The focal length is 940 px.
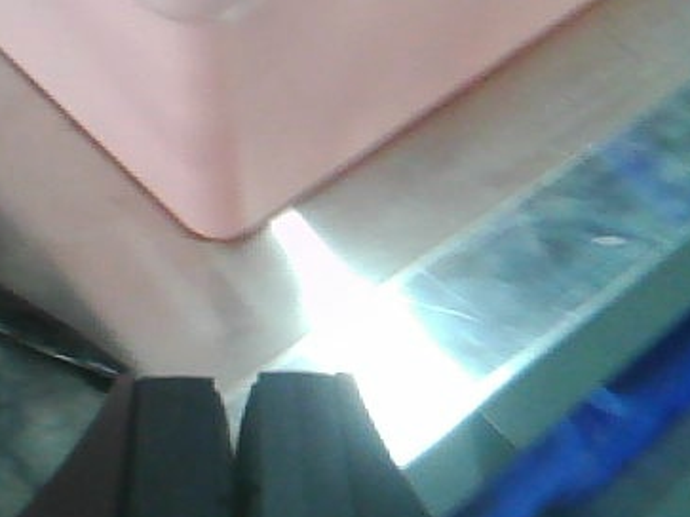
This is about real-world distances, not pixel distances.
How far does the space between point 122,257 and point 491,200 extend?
107 mm

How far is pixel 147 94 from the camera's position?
0.732 feet

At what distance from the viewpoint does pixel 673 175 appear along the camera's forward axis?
286mm

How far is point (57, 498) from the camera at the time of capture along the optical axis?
8.1 centimetres

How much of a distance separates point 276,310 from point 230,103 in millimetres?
62

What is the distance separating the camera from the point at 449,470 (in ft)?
0.737

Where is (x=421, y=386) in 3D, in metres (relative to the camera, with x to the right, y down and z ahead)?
(0.018, 0.031, 0.237)

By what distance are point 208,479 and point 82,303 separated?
169 millimetres

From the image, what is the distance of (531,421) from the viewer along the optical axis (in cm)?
23.5

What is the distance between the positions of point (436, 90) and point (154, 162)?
0.091m

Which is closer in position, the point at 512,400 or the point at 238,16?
the point at 238,16

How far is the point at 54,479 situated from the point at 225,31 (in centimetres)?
12.5

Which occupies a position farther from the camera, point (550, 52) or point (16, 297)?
point (550, 52)

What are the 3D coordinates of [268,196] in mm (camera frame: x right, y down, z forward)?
(-21, -17, 257)

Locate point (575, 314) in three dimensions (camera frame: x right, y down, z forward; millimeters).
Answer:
(59, 14, 253)

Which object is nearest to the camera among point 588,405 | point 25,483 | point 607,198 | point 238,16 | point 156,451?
point 156,451

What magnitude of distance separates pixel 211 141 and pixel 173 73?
24mm

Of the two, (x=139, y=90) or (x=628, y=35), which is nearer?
(x=139, y=90)

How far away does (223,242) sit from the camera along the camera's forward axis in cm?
26.2

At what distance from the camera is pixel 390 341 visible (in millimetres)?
245

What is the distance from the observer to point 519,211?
27.4 centimetres

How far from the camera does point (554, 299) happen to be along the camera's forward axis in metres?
0.255

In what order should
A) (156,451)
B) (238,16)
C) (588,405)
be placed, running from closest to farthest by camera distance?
1. (156,451)
2. (238,16)
3. (588,405)
